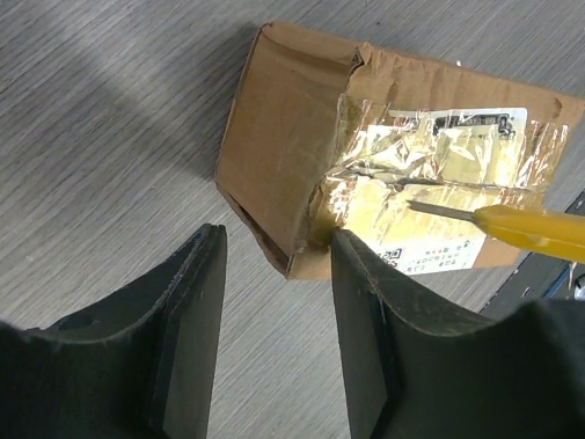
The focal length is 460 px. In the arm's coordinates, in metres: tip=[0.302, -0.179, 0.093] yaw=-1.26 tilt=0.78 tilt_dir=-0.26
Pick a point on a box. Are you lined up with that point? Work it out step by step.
Box: pixel (279, 154)
Going straight down, the gripper lands at: (277, 235)
Offset right in the picture ≈ 0.009 m
Offset up in the picture ≈ 0.023 m
Picture right, in the arm's axes = (cos(yaw), sin(yaw)) = (cos(-1.26), sin(-1.26)) = (0.306, -0.952)
Picture up, in the arm's axes = (-sin(yaw), cos(yaw)) = (0.952, 0.306)
Move = offset right × picture right + offset up × picture up = 0.009 × (0.306, -0.952) + 0.023 × (0.952, 0.306) = (0.025, -0.002) m
Goal = tip + move = (0.302, -0.179) + (0.025, -0.002) = (0.327, -0.181) m
Length of the move = √(0.025² + (-0.002)²) = 0.025 m
Lined up (within 0.02 m)? 0.025 ≥ 0.02, so no
